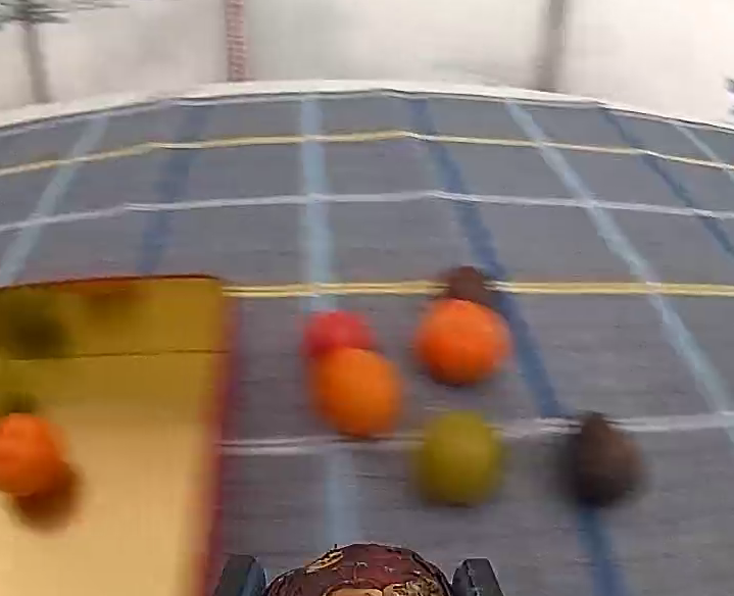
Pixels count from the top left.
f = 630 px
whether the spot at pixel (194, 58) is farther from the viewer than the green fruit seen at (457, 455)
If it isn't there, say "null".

Yep

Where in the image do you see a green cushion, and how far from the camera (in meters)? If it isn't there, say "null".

null

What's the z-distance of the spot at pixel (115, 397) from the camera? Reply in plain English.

0.286 m or so.

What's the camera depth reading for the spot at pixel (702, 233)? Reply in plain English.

I'd say 0.445 m.

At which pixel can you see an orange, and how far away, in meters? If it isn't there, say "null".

(22, 453), 0.224 m

